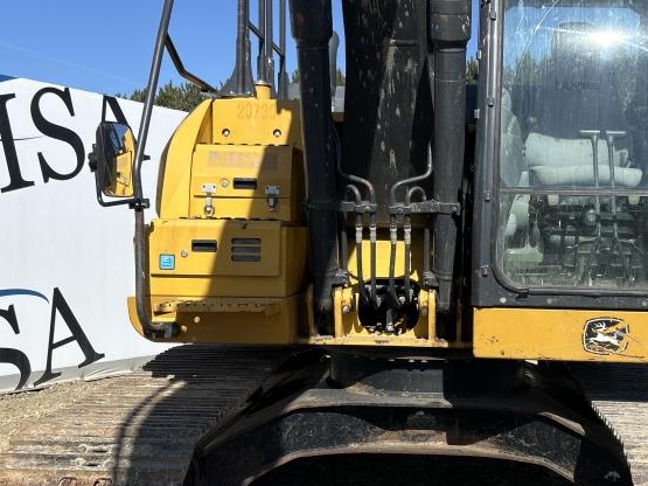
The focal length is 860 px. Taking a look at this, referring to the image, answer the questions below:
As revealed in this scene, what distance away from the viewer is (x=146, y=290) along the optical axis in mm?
3770

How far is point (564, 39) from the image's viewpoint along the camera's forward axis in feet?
10.9

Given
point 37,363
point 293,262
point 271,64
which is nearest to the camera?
point 293,262

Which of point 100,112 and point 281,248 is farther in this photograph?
point 100,112

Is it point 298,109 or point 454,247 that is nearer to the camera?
point 454,247

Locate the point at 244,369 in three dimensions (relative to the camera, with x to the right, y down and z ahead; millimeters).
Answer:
(-391, 634, 4365)

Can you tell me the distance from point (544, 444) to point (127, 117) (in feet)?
21.6

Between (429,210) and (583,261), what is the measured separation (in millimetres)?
648

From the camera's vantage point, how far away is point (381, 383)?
410 cm

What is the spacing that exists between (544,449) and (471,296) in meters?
0.81

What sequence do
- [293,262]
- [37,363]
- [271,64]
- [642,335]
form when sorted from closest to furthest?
[642,335]
[293,262]
[271,64]
[37,363]

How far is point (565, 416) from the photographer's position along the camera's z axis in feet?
12.2

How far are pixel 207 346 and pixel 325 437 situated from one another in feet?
4.30

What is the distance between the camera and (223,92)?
454 cm

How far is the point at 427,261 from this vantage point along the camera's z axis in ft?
12.1

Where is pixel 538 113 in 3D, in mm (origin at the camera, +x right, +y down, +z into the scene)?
(837, -505, 3315)

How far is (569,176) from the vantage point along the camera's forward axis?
3.26 meters

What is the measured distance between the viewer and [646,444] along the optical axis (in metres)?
3.05

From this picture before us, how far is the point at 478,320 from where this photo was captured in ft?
10.9

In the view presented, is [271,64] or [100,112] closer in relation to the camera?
[271,64]

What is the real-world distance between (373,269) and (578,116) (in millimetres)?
1068

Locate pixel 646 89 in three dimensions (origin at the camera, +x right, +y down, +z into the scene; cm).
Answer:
(125, -60, 325)

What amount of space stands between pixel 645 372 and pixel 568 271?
1197 millimetres
